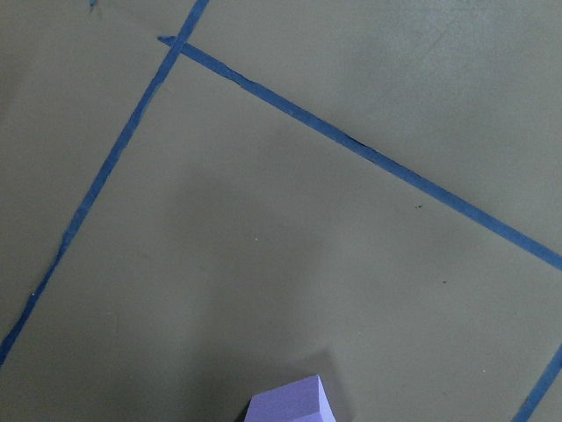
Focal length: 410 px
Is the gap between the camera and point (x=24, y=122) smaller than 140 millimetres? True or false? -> False.
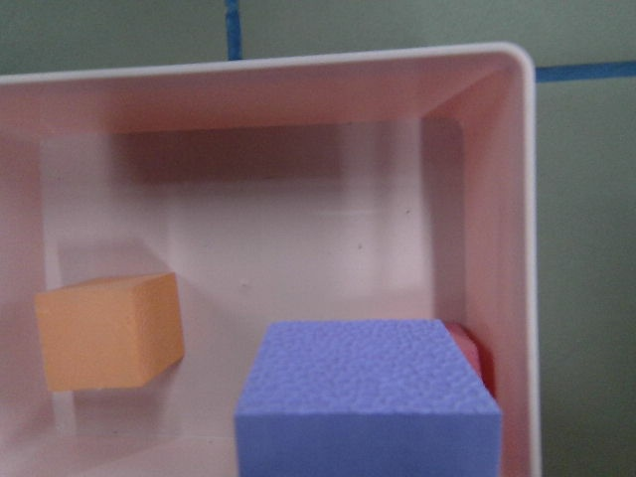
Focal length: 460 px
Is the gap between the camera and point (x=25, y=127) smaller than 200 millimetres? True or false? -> False.
